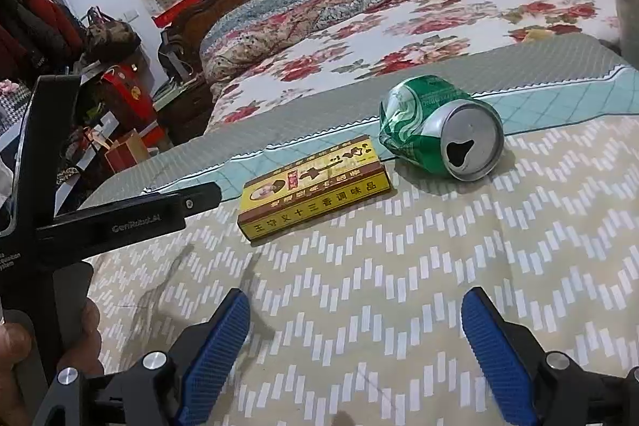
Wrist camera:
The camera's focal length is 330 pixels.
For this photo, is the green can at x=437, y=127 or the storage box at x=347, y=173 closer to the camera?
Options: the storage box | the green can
the green can
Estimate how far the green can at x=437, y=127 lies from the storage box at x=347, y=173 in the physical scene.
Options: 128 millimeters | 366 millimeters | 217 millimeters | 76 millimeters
76 millimeters
